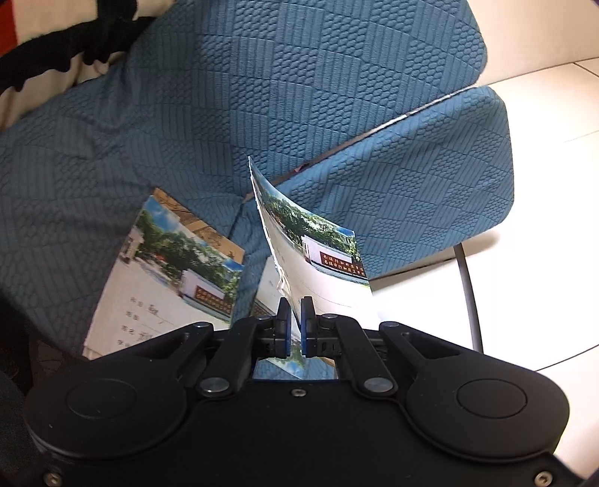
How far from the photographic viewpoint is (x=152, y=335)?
0.821 feet

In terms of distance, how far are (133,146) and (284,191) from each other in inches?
10.42

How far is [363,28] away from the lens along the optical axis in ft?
1.011

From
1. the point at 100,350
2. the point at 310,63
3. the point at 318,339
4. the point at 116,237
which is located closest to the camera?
the point at 318,339

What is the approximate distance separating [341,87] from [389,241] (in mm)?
350

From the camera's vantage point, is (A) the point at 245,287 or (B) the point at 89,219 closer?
(B) the point at 89,219

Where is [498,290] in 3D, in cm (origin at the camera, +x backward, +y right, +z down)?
(-55.5, 50.0, 13.4)

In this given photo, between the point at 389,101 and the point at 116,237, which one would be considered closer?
the point at 116,237

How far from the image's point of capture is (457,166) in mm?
441

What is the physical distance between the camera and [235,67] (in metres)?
0.358

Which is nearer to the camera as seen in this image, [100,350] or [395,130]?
[100,350]

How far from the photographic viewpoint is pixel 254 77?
1.218ft

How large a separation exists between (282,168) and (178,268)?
24.9cm

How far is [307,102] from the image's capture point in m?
0.394

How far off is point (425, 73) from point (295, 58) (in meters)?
0.196

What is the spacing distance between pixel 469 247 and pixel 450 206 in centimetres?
24.8

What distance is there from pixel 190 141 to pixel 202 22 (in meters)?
0.203

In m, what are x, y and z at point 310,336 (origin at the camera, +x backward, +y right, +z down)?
(-0.103, 0.005, 0.038)

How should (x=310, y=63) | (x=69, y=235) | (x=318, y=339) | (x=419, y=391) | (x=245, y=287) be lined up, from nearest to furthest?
(x=419, y=391), (x=318, y=339), (x=69, y=235), (x=310, y=63), (x=245, y=287)

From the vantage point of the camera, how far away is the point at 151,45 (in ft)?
1.030

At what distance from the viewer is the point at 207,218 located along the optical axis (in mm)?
430

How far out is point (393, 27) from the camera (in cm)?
30.1

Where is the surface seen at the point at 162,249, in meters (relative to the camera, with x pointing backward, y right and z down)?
(-0.301, -0.159, 0.015)
